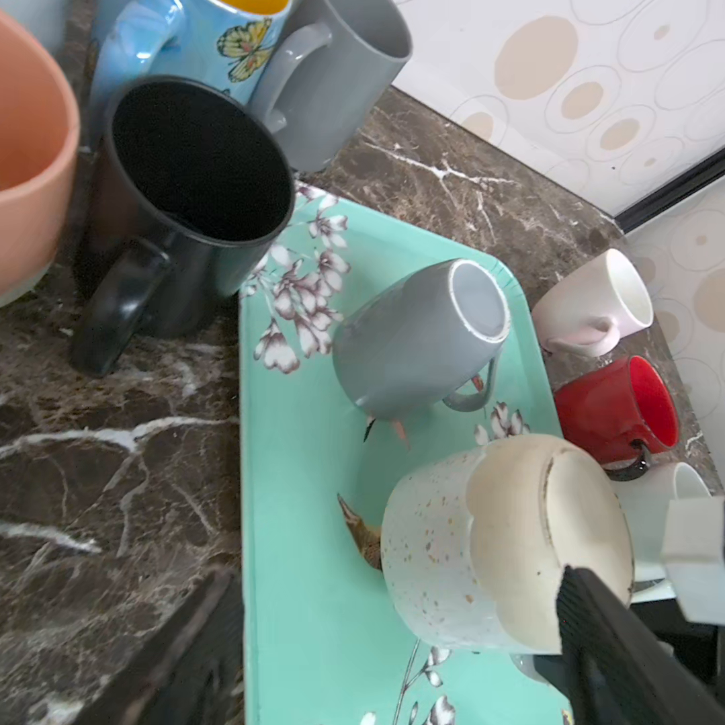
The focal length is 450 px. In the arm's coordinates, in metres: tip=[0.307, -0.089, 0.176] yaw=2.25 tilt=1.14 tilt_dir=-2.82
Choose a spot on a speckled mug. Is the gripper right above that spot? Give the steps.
Speckled mug: pixel (459, 547)
Going straight down, the gripper lands at: (185, 615)
Error right in the image ≈ 0.083 m
Error up in the image ≈ 0.023 m
Image right, in the arm's axes = (cos(yaw), sin(yaw)) = (cos(2.25), sin(2.25)) = (-0.628, 0.778)
Image up, in the arm's axes = (-sin(yaw), cos(yaw)) = (-0.778, -0.628)
Move = error right * image right + error up * image up = 0.083 * (-0.628, 0.778) + 0.023 * (-0.778, -0.628) = (-0.070, 0.050) m
Target = tip + move = (0.307, -0.089) + (-0.070, 0.050) = (0.237, -0.039) m
Length of the move = sqrt((-0.070)^2 + 0.050^2) = 0.086 m
Lined up (within 0.02 m)? 0.086 >= 0.02, so no
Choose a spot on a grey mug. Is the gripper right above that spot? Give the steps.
Grey mug: pixel (410, 346)
Going straight down, the gripper lands at: (185, 615)
Error right in the image ≈ 0.076 m
Error up in the image ≈ 0.126 m
Image right, in the arm's axes = (cos(yaw), sin(yaw)) = (cos(2.25), sin(2.25)) = (-0.628, 0.778)
Image up, in the arm's axes = (-sin(yaw), cos(yaw)) = (-0.778, -0.628)
Move = error right * image right + error up * image up = 0.076 * (-0.628, 0.778) + 0.126 * (-0.778, -0.628) = (-0.146, -0.020) m
Target = tip + move = (0.307, -0.089) + (-0.146, -0.020) = (0.161, -0.109) m
Length of the move = sqrt((-0.146)^2 + (-0.020)^2) = 0.147 m
Lined up (within 0.02 m)? 0.147 >= 0.02, so no
